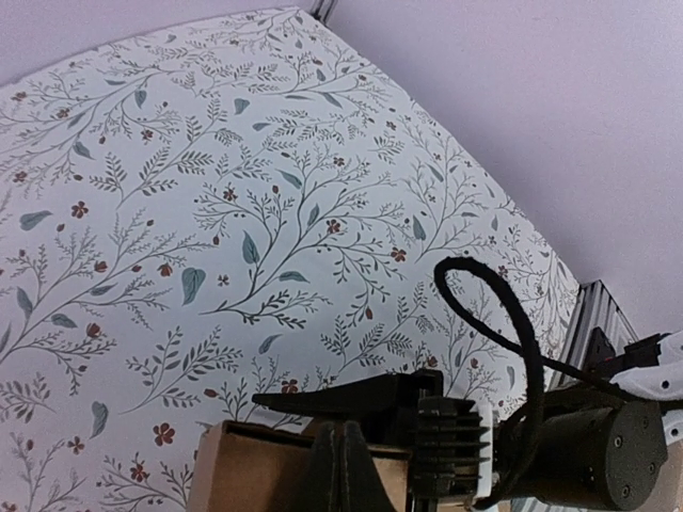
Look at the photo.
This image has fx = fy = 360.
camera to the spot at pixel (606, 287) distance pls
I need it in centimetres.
55 cm
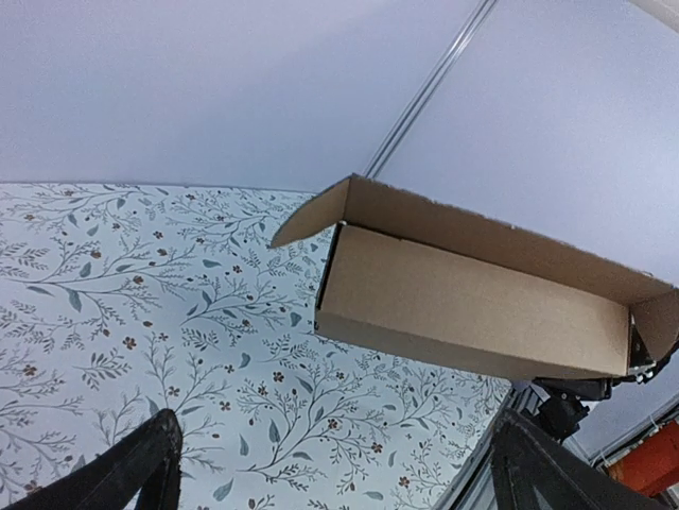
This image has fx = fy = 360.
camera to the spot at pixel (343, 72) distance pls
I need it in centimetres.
72 cm
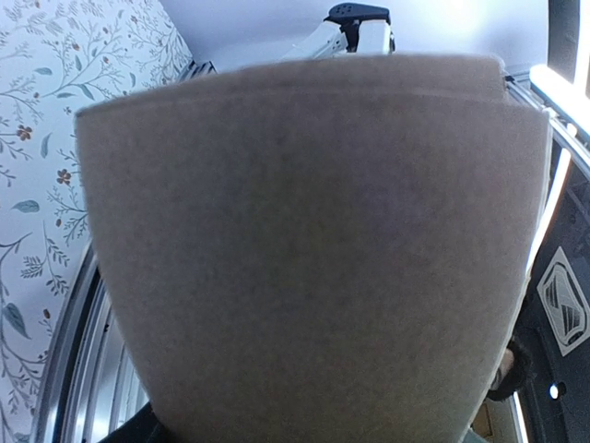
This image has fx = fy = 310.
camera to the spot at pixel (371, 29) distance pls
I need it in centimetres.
48 cm
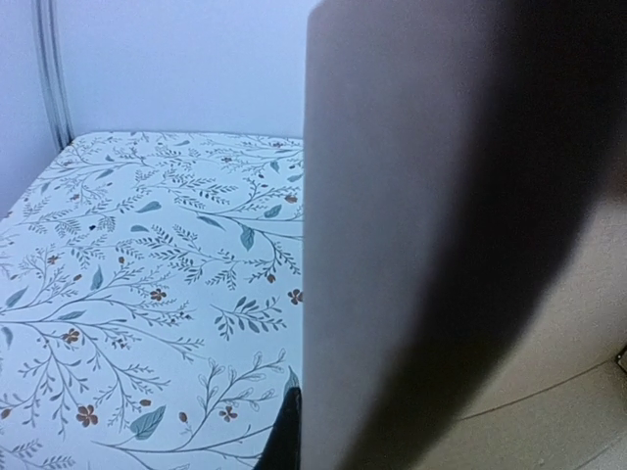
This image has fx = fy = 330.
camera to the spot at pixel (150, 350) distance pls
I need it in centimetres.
24 cm
